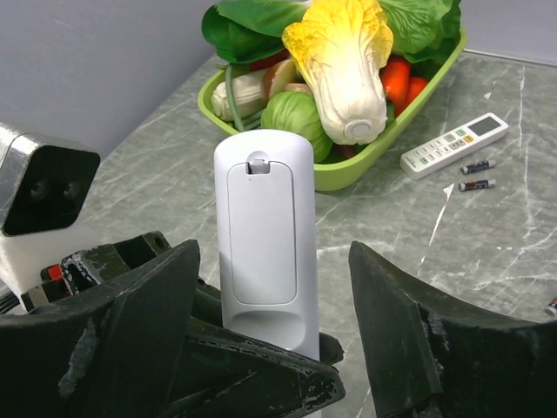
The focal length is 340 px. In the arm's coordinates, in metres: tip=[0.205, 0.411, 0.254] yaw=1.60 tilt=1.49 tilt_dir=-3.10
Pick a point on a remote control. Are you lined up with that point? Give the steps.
Remote control: at (263, 236)
Going straight down, the gripper lands at: (272, 249)
Gap right in the picture: about -0.003 m
Gap up in the picture: about 0.003 m
Picture right, in the arm's axes = (cos(yaw), sin(yaw)) = (cos(1.60), sin(1.60)) = (-0.029, 1.000)
Picture up, in the arm's axes = (-sin(yaw), cos(yaw)) = (-1.000, -0.029)
Move = gap right * picture right + gap up * picture up = -0.003 * (-0.029, 1.000) + 0.003 * (-1.000, -0.029) = (-0.003, -0.003) m
Target = tip + move = (0.205, 0.411) + (-0.003, -0.003) = (0.202, 0.408) m
Length of the move = sqrt((-0.003)^2 + (-0.003)^2) = 0.004 m
Lined up (within 0.02 m)? 0.004 < 0.02, so yes
